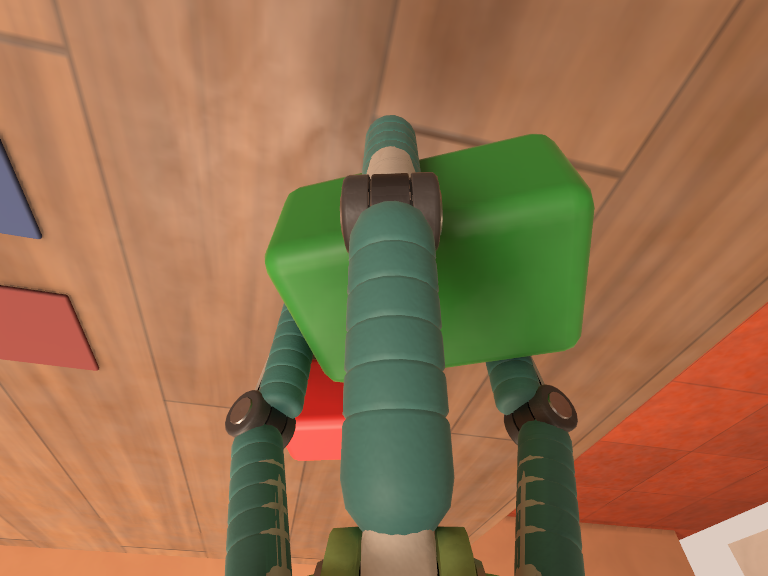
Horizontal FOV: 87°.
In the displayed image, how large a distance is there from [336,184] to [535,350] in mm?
73

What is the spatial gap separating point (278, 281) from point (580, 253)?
0.233 ft

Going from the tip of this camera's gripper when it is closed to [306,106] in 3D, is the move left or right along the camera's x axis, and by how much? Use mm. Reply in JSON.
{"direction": "left", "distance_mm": 41}

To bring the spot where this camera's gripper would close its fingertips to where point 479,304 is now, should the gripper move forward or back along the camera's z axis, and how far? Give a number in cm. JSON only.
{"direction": "back", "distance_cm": 3.0}

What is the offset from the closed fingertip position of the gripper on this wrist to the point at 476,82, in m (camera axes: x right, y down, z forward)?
(0.040, -0.091, 0.059)

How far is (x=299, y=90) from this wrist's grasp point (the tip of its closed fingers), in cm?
11.6

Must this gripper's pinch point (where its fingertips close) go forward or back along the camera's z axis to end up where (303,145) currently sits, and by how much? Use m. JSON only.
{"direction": "forward", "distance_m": 0.080}

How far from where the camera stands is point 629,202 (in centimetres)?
23.5

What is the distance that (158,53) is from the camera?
0.184 meters

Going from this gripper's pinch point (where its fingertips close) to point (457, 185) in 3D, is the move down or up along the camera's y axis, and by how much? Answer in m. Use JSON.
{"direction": "up", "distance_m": 0.019}

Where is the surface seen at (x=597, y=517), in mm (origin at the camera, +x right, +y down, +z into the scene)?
(1512, 1625, 2878)

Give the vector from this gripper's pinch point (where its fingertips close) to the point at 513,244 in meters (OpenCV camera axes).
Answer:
(0.025, -0.004, -0.042)

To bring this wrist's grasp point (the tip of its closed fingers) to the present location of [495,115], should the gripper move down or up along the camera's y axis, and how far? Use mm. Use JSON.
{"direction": "up", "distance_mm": 80}

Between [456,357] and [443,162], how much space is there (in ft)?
0.178

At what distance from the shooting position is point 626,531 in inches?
117.18

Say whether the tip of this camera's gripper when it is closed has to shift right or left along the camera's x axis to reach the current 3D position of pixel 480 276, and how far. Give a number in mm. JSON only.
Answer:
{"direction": "right", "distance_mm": 19}

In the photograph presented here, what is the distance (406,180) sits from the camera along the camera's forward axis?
0.066m

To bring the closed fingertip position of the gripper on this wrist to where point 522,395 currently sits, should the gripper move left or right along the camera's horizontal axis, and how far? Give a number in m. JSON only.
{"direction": "right", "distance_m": 0.035}

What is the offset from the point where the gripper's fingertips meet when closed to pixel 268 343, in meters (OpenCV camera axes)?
(-0.095, 0.050, 0.191)

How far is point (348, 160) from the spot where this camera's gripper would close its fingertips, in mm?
108
